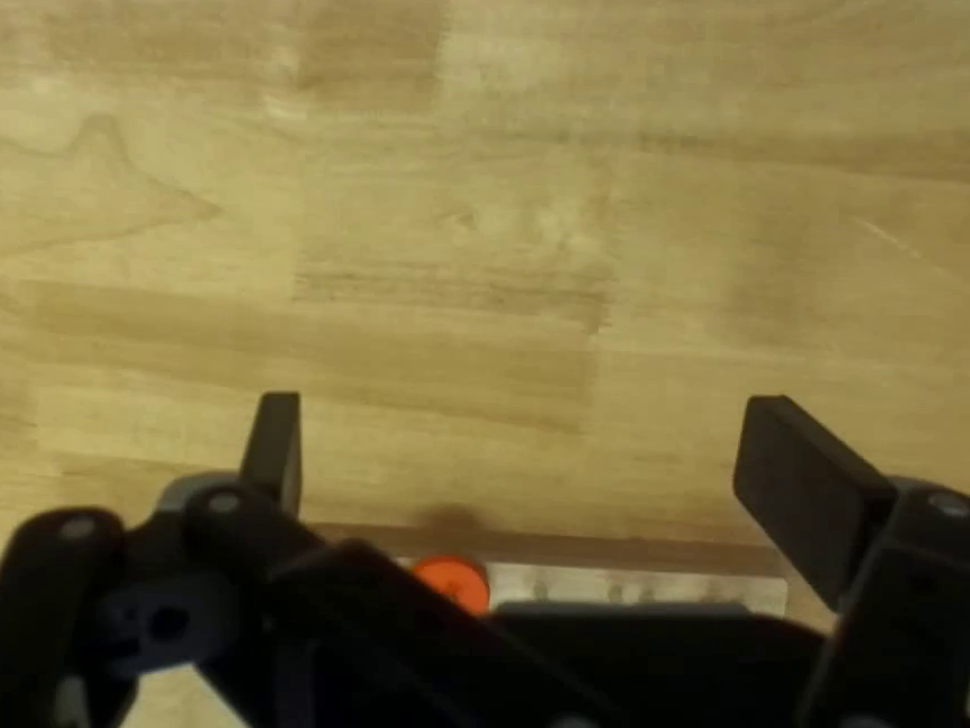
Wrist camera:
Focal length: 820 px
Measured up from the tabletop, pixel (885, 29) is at zero centimetres.
